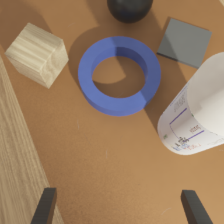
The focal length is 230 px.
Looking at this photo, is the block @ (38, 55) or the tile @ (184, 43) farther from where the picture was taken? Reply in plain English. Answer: From the camera's viewpoint, the farther of the block @ (38, 55) and the tile @ (184, 43) is the tile.
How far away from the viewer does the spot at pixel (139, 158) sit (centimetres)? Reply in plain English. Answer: The depth of the spot at pixel (139, 158) is 29.7 cm.
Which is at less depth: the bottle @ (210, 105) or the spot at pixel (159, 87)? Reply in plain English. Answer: Between the bottle @ (210, 105) and the spot at pixel (159, 87), the one closer to the camera is the bottle @ (210, 105).
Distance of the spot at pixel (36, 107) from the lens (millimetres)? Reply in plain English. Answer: The depth of the spot at pixel (36, 107) is 314 mm.
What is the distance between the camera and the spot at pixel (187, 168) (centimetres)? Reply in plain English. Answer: The spot at pixel (187, 168) has a depth from the camera of 29.5 cm.
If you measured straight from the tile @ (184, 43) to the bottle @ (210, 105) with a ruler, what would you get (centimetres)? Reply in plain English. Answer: The Euclidean distance from the tile @ (184, 43) to the bottle @ (210, 105) measures 20.1 cm.
